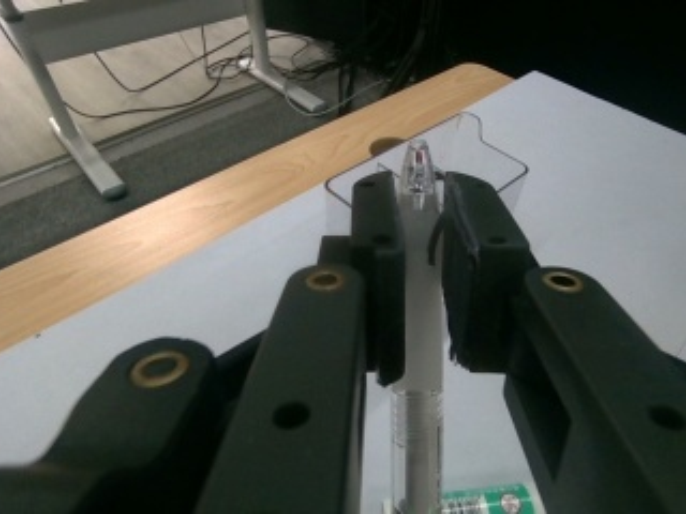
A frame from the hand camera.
The photo places the pen at [423, 290] at a depth of 10 cm.
The photo places the surface at [43, 54] at a depth of 139 cm.
The surface at [73, 110] and the pen at [423, 290] sit about 194 cm from each other.
The surface at [73, 110] is at a depth of 171 cm.
In the real scene, the surface at [498, 88] and the surface at [43, 54] are separated by 136 cm, point to point.
The surface at [526, 118] is at a depth of 50 cm.
